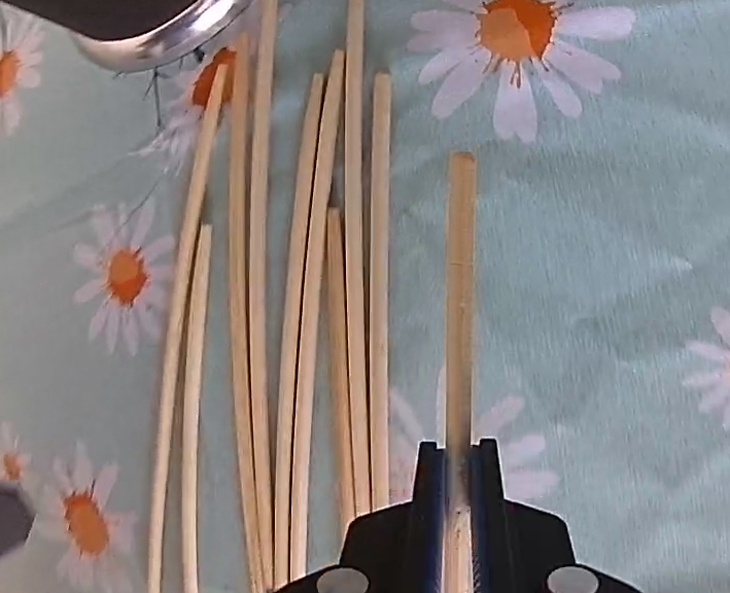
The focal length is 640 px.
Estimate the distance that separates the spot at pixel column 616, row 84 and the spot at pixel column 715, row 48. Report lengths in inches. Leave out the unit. 1.2
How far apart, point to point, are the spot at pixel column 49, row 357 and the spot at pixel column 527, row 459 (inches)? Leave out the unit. 7.4
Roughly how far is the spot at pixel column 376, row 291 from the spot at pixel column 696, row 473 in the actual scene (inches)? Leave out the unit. 4.0
